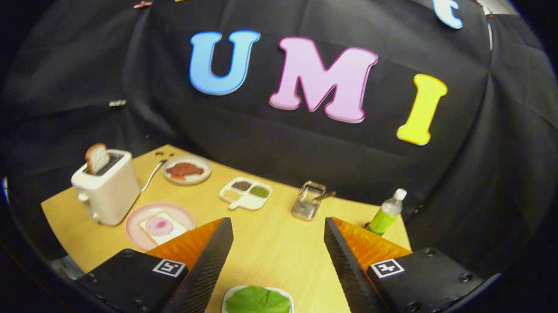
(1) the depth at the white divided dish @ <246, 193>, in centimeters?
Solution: I'd say 64.8 cm.
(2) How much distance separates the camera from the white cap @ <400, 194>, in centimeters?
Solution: 37.8 cm, roughly.
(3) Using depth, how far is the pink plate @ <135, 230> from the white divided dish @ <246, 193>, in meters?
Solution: It comes to 0.390 m.
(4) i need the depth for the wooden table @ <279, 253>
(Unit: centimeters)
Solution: 43.8 cm from the camera.
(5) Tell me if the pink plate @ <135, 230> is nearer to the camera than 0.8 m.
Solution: Yes.
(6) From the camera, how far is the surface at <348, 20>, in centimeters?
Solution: Roughly 48.9 cm.
